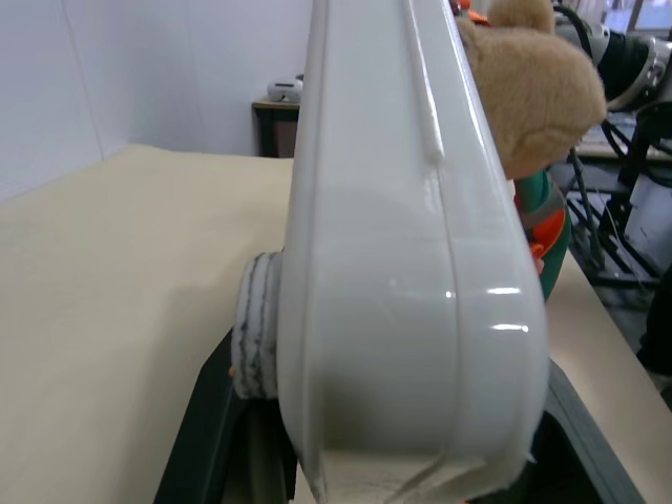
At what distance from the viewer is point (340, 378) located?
0.057 metres

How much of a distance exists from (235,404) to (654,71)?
16.17 inches

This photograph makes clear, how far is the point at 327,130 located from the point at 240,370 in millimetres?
40

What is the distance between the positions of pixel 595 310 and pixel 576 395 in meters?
0.395

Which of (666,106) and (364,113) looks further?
(666,106)

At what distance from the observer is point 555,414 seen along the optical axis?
2.51 inches

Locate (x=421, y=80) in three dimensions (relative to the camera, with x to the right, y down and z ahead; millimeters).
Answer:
(15, -30, 72)

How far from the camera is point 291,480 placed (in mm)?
74

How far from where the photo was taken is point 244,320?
6.3cm

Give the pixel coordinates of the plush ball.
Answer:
(531, 84)

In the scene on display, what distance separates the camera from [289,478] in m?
0.074

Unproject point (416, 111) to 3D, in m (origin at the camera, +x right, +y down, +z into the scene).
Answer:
(0.013, -0.024, 0.068)

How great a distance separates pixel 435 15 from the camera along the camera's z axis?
8.4 cm

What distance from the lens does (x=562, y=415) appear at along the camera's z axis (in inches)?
2.51

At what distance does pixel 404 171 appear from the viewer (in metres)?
0.062

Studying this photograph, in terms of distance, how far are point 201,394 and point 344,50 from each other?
6.6 cm

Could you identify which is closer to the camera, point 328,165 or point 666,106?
point 328,165
